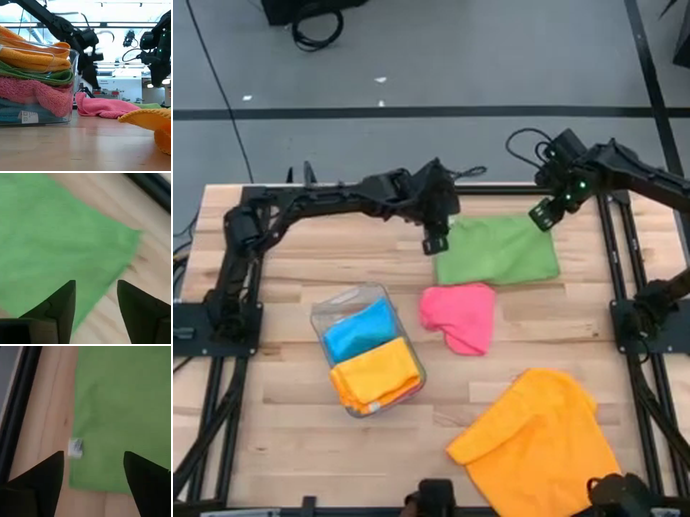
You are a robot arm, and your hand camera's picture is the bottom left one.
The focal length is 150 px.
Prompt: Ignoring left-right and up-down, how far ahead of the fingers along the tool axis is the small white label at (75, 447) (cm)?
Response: 7.6

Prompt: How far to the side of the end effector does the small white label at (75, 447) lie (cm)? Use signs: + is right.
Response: -2.0

